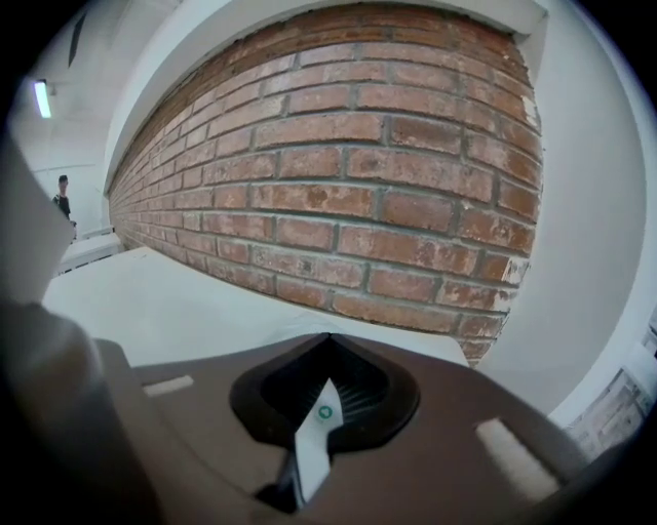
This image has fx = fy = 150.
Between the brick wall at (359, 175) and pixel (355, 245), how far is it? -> 10.5 cm
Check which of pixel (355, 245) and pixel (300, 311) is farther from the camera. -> pixel (300, 311)
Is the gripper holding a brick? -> No, it is not.
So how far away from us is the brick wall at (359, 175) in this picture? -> 20.8 cm
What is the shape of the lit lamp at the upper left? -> The lit lamp is long and narrow, like a straight bar.
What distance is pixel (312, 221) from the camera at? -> 24.8 cm
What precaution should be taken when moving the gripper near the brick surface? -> Move slowly and keep the gripper clear of the rough bricks to avoid scraping it.
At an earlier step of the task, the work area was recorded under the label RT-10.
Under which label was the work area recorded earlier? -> The work area was recorded under the label RT-10.
